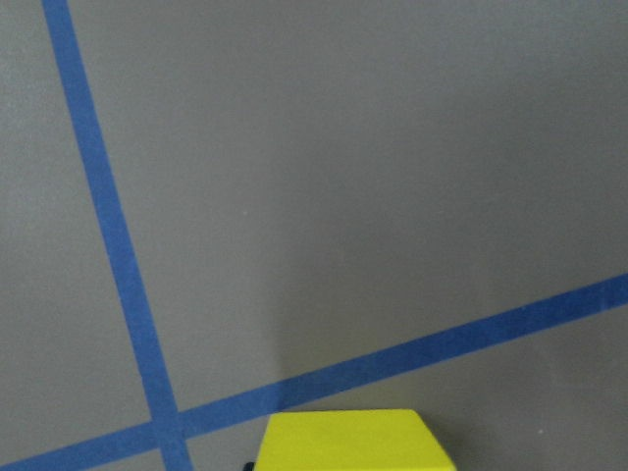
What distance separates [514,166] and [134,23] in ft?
0.50

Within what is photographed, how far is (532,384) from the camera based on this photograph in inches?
6.31

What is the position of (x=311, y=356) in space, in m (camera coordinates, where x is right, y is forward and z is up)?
(-0.001, 0.165, -0.043)

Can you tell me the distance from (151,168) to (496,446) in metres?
0.16

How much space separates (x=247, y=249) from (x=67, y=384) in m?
0.09

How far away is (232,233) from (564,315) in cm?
12.3

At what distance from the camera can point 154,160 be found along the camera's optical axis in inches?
6.78

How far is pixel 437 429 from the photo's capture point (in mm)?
161

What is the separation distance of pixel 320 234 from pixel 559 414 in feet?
0.35

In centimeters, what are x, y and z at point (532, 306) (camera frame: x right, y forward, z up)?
(7.7, 16.1, -2.5)

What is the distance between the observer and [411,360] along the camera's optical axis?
16.3cm

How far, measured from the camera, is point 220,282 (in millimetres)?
168

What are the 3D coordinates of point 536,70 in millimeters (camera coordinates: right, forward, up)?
(81, 165, 61)

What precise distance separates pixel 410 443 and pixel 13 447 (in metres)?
0.15

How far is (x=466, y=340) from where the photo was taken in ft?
0.53

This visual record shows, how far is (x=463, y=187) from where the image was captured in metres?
0.17

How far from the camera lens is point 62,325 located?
17.1 centimetres

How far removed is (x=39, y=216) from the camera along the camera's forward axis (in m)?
0.17
